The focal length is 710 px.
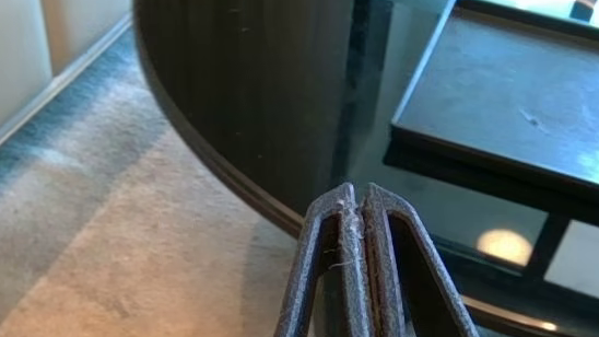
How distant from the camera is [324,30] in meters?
0.71

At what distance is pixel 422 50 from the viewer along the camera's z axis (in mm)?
706

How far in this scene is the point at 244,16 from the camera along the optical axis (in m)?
0.72

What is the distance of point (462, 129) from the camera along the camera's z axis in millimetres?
604

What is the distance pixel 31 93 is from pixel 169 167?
0.806ft

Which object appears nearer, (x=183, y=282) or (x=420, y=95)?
(x=420, y=95)

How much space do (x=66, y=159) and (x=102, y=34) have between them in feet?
0.72

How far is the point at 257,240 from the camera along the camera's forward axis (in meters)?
1.09

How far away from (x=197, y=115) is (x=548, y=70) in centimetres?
33.1

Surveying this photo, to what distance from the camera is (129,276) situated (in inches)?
40.52

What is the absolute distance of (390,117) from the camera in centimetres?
61.8

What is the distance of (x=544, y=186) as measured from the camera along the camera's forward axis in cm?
56.1

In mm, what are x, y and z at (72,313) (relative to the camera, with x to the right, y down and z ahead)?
(-315, 202, 972)

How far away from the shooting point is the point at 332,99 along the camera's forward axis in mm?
631

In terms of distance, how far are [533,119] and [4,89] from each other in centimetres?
75.5

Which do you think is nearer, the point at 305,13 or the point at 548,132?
the point at 548,132

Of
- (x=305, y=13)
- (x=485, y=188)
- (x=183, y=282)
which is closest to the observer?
(x=485, y=188)

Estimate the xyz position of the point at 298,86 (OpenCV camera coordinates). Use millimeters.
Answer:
(-1, -69, 637)

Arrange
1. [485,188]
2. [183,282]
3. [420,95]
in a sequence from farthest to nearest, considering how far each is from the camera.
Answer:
[183,282]
[420,95]
[485,188]

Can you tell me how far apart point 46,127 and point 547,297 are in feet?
3.37

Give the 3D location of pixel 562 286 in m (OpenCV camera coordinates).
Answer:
(0.180, 0.081, 0.484)

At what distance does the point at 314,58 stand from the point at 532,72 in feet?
0.67

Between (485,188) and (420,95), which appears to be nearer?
(485,188)
